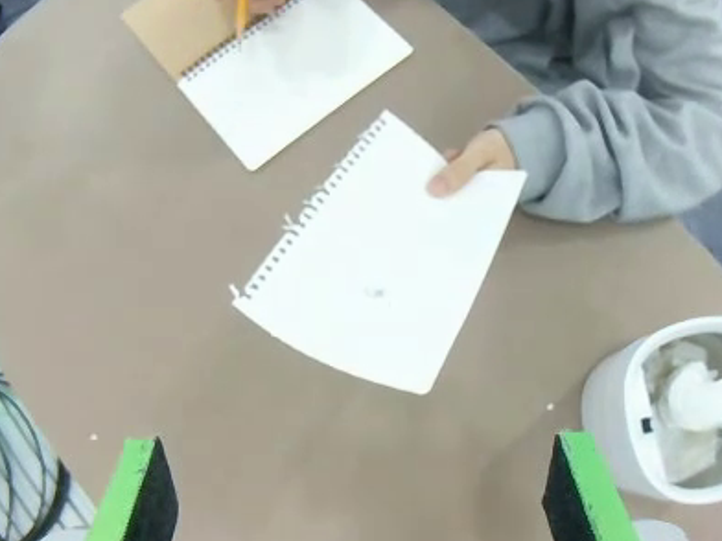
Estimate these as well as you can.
Question: How far is the point at (x=54, y=74) beyond the point at (x=199, y=523) as seen from the camera?
Options: 140 mm | 59 mm | 39 mm | 91 mm
Answer: 140 mm

Question: How much extra depth does the point at (x=247, y=26) have over the point at (x=695, y=339)?
Options: 123 mm | 448 mm | 64 mm | 235 mm
Answer: 235 mm

Question: distance from camera to the crumpled white wad @ (x=704, y=391)?
Options: 443 mm | 1169 mm | 720 mm
Answer: 443 mm

Question: does the point at (x=8, y=350) sit closer to the lens than the point at (x=23, y=30) does
Options: No | Yes
Answer: Yes

Question: how far is the crumpled white wad @ (x=704, y=391) from the point at (x=199, y=523) in real life
Options: 960 mm | 301 mm | 443 mm | 652 mm
Answer: 443 mm

Question: The point at (x=247, y=26) to the point at (x=540, y=519), how far?
Options: 578 mm | 128 mm | 272 mm | 1230 mm
Answer: 578 mm

Question: What's the camera's distance to the point at (x=540, y=519)?
Options: 543 mm | 1178 mm | 250 mm
Answer: 543 mm

Question: What is the direct line distance between the point at (x=23, y=30) and the point at (x=8, y=350)?
Options: 400 mm | 188 mm
Answer: 400 mm

